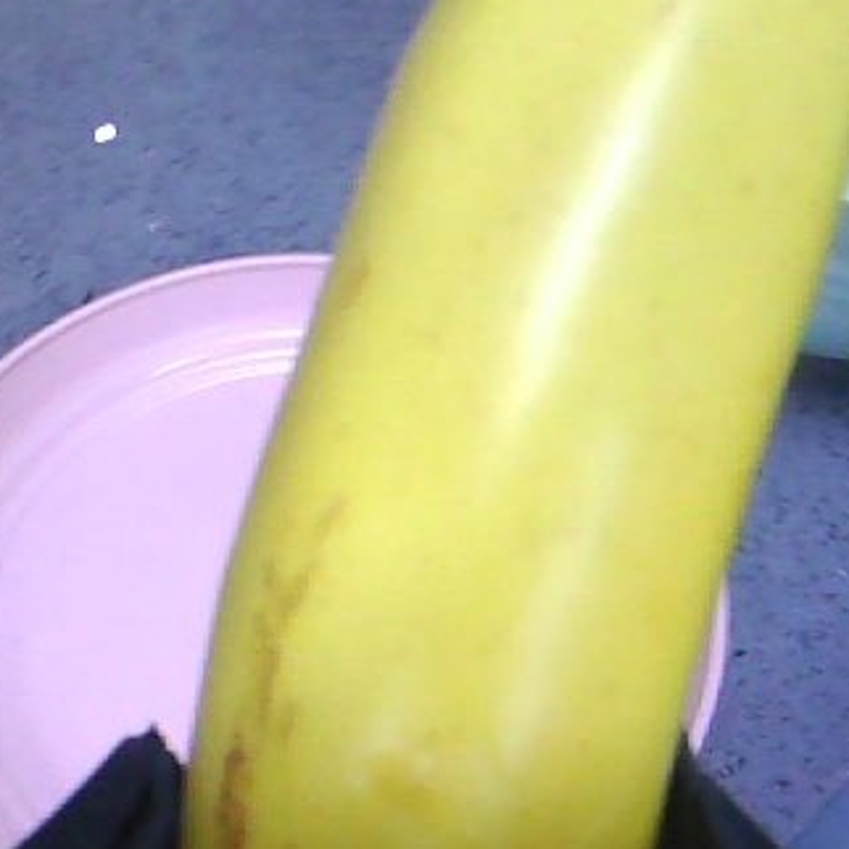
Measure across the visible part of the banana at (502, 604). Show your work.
Physical span ≈ 3.6 cm
Opposite edges: (239, 543), (699, 650)
Apparent span = √((699 − 239)² + (650 − 543)²) = 472 px
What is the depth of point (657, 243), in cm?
8.9
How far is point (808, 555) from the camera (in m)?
0.34
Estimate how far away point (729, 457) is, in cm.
9.6
